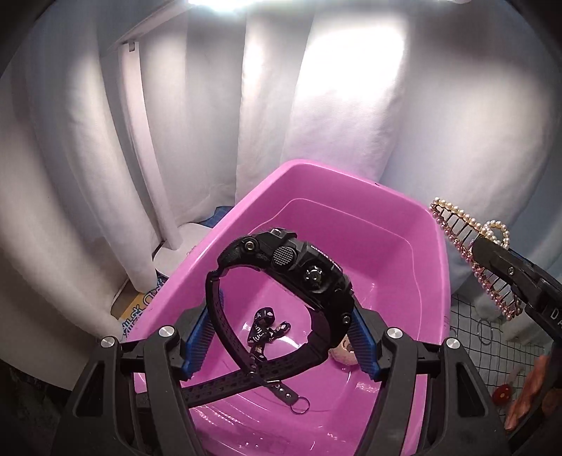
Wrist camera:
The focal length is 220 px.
In this image, the depth of the white curtain @ column 334, row 122 is roughly 10.4 in.
Of the two, the small black strap @ column 261, row 328 and the pink tub @ column 436, row 280, the one nearest the camera is the pink tub.
The estimated depth of the black watch @ column 299, row 274 from the camera is 3.1 in.
The white curtain @ column 334, row 122 and the pink tub @ column 436, row 280 sit about 9.5 in from each other.
The spot at pixel column 235, row 256 appears at a camera distance of 3.2 in.
Comparing the spot at pixel column 378, row 247 and the spot at pixel column 201, row 244, the smaller distance from the camera belongs to the spot at pixel column 201, row 244.
The spot at pixel column 220, row 152 lies at roughly 15.9 in from the camera.
